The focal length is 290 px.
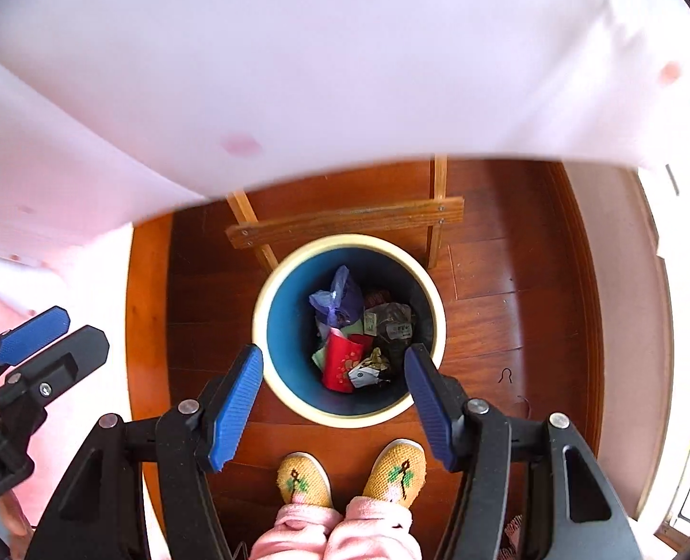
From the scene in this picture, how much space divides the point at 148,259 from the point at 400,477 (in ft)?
2.686

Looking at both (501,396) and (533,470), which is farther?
(501,396)

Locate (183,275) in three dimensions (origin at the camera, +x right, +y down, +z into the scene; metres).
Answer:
(-0.435, -0.009, 0.714)

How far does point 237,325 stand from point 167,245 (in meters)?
0.342

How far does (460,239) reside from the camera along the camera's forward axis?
0.611 m

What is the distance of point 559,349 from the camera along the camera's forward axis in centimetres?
52.9

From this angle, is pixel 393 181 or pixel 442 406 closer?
pixel 442 406

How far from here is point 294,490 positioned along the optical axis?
0.527 metres

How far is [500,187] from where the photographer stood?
0.615 m

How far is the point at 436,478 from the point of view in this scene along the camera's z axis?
0.532 metres

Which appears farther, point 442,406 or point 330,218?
point 330,218

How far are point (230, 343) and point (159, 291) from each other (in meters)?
0.266

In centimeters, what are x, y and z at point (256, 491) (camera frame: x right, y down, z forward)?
(-21.8, 54.1, 58.4)

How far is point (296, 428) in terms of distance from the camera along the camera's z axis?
0.599 meters

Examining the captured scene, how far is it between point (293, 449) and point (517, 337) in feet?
1.828

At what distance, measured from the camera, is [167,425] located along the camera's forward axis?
64mm

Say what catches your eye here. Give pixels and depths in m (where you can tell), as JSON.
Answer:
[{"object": "dark wooden floor", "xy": [510, 313], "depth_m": 0.564}, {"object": "white cloth", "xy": [343, 65]}, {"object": "crumpled printed wrapper", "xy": [367, 373]}, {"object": "round bin", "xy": [266, 313]}, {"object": "purple plastic bag", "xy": [338, 297]}, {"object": "red packet", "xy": [343, 364]}]

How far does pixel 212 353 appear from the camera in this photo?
26.16 inches
